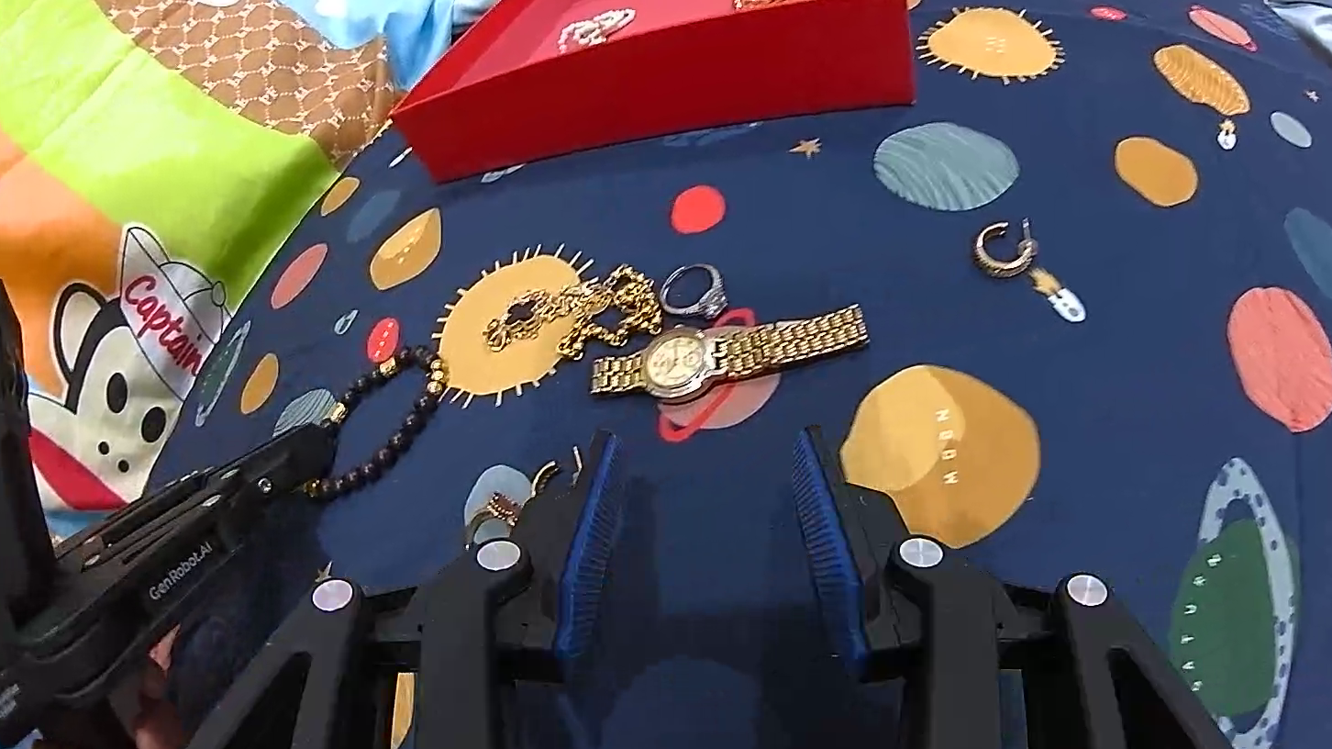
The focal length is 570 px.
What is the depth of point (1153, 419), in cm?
10.6
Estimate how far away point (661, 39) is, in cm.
19.4
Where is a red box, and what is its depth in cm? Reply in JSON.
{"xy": [668, 81], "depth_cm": 20.9}
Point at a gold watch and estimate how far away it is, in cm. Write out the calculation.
Location: (723, 353)
Opposite edges: (592, 392), (860, 309)
Size in pixels = √((860 − 592)² + (392 − 309)²) = 281 px
Physical size ≈ 7.9 cm
Depth = focal length × physical size / size in pixels = 570 × 7.9 / 281 = 16.0 cm
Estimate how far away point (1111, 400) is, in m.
0.11
